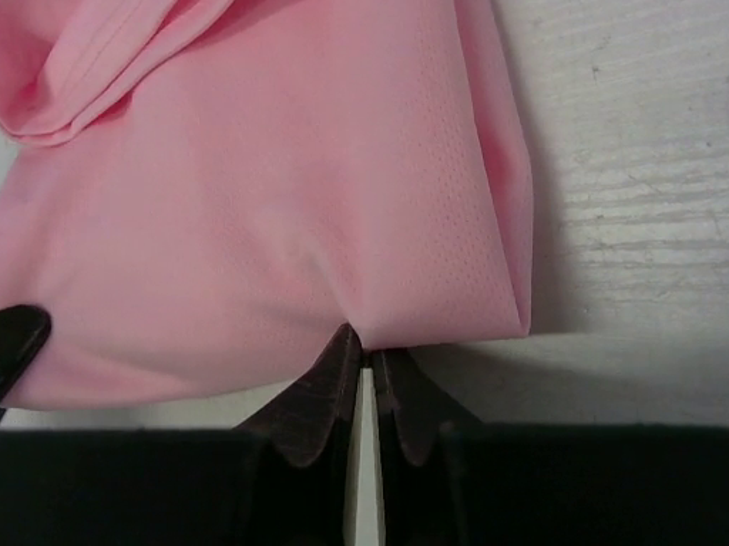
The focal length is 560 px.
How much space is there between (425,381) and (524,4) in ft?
0.28

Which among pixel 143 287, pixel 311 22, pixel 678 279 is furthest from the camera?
pixel 143 287

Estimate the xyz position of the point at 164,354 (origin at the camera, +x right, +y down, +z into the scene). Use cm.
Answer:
(-6.4, 2.6, 18.1)

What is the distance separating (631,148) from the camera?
4.37 inches

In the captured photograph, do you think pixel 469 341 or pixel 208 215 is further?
pixel 208 215

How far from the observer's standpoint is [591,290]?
0.12m

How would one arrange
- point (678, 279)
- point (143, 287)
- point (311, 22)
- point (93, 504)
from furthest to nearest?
point (143, 287) → point (311, 22) → point (678, 279) → point (93, 504)

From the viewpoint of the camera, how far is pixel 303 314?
148 mm

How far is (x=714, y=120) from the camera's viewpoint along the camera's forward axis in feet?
0.33

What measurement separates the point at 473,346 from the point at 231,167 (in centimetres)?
8.8

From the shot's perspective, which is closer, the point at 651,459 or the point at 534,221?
the point at 651,459

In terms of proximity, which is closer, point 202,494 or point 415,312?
point 202,494

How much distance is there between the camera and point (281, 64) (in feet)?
0.53

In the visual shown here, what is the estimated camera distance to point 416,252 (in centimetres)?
12.4

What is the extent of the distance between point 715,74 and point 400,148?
0.209 ft

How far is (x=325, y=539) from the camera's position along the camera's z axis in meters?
0.07

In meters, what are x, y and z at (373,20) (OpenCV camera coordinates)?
(0.002, -0.063, 0.138)

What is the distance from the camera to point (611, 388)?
11.5 cm

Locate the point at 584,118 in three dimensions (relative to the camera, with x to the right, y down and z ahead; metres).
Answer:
(0.046, -0.033, 0.117)

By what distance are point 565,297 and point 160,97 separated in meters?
0.14

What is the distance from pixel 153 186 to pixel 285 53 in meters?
0.07

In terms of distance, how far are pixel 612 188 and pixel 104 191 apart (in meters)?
0.17

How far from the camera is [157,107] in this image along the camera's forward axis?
0.609 feet
